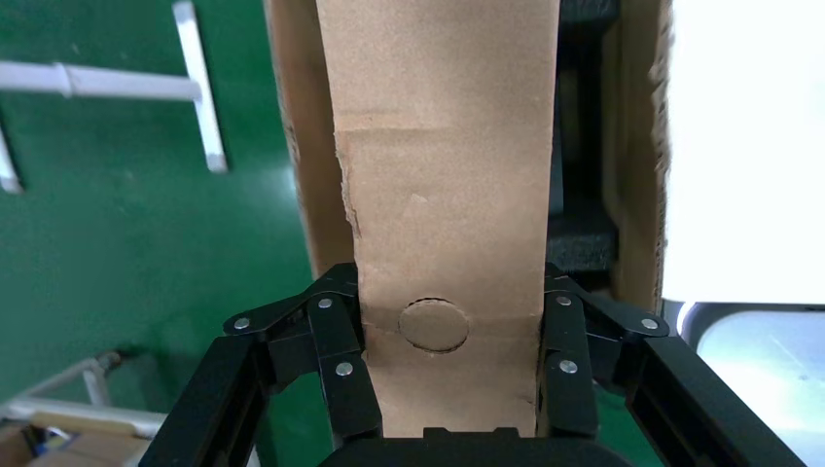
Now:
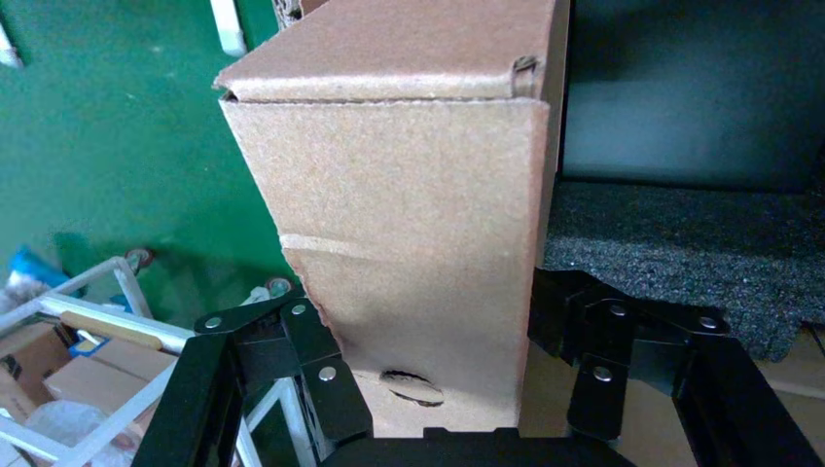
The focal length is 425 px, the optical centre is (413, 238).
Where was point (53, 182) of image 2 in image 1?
[29, 294]
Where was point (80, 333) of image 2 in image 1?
[50, 430]
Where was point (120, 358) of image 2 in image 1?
[92, 449]
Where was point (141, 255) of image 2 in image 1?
[112, 357]
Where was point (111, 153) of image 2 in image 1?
[94, 261]
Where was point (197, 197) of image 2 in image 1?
[173, 296]
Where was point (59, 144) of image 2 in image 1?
[43, 257]
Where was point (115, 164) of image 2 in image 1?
[96, 271]
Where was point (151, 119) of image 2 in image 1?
[137, 228]
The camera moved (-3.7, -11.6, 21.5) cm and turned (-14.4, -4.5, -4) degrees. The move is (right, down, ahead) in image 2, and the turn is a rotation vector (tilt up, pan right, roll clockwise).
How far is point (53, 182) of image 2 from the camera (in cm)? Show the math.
In image 1: (29, 294)
Lens distortion: small
With the camera's turn undone = (29, 294) rotated by (14.4, 4.5, 4) degrees = (84, 162)
Disparity in x = 84 − 53 = 31 px
Pixels from centre = 84 − 413 = -329 px
Depth = (focal length × move right − pixels from centre × move ahead) ÷ disparity = (425 × (-3.7) − (-329) × 21.5) ÷ 31 = (-1572.5 − (-7073.5)) ÷ 31 = 5501 ÷ 31 = 177.5 cm
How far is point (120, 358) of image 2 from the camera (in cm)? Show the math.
In image 1: (92, 449)
Lens distortion: small
With the camera's turn undone = (92, 449) rotated by (14.4, 4.5, 4) degrees = (155, 303)
Disparity in y = 303 − 358 = -55 px
Pixels from centre = 303 − 238 = 65 px
Depth = (focal length × move down − pixels from centre × move ahead) ÷ disparity = (425 × (-11.6) − 65 × 21.5) ÷ (-55) = (-4930 − 1397.5) ÷ (-55) = -6327.5 ÷ (-55) = 115.0 cm
